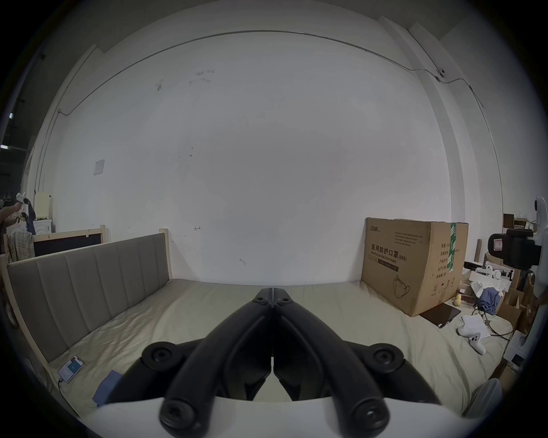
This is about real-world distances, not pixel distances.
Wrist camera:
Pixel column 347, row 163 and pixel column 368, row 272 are eight hundred thirty-seven millimetres apart.
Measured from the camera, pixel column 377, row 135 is one thousand one hundred two millimetres away.
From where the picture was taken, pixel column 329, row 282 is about one thousand one hundred thirty-seven millimetres away.
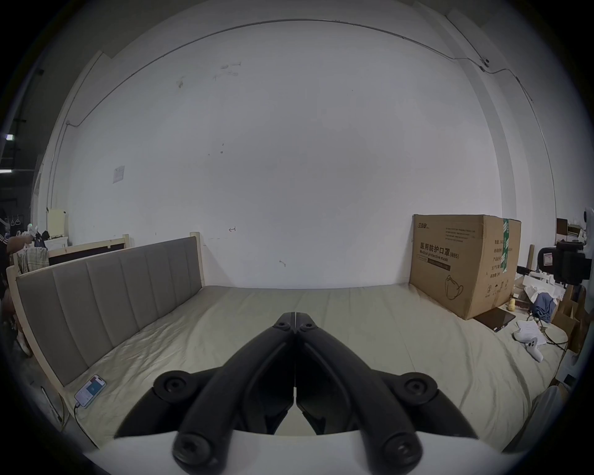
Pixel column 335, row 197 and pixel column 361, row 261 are four hundred fifty-seven millimetres apart.
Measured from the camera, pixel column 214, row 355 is four hundred sixty-five millimetres away.
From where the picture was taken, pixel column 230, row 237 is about one thousand one hundred twenty-six millimetres away.
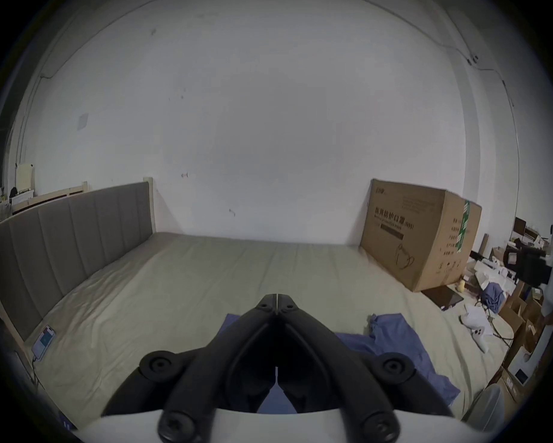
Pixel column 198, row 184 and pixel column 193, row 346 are nine hundred eighteen millimetres apart.
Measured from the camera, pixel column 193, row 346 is three hundred twenty-five millimetres away.
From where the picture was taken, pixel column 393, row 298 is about five hundred sixty-four millimetres away.
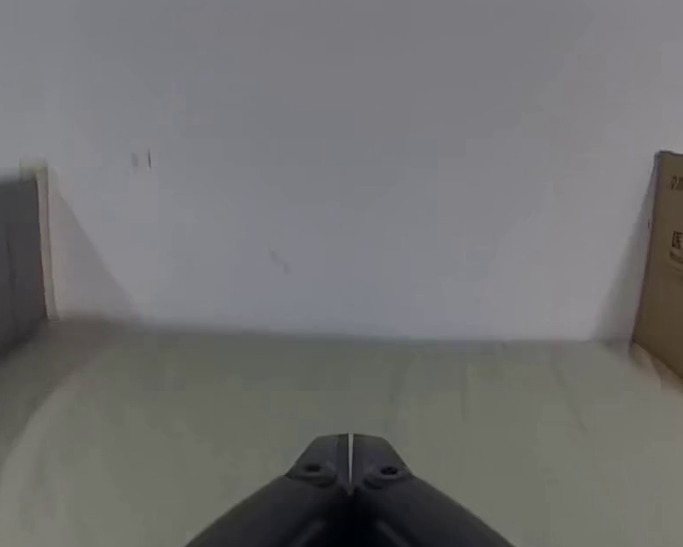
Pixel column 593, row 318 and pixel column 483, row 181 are four hundred seventy-four millimetres apart.
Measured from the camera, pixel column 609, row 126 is one thousand fifty-six millimetres away.
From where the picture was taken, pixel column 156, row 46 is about one thousand seven millimetres away.
